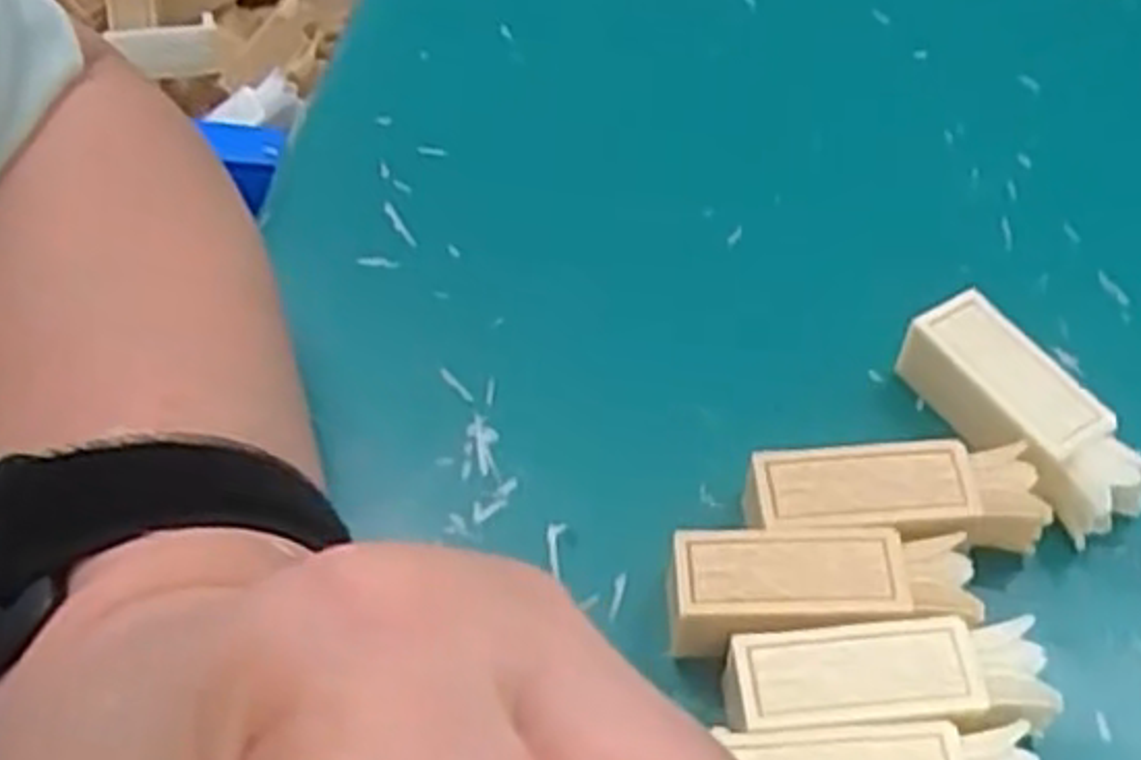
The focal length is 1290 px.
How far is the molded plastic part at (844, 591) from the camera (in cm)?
26.9
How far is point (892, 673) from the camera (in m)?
0.244
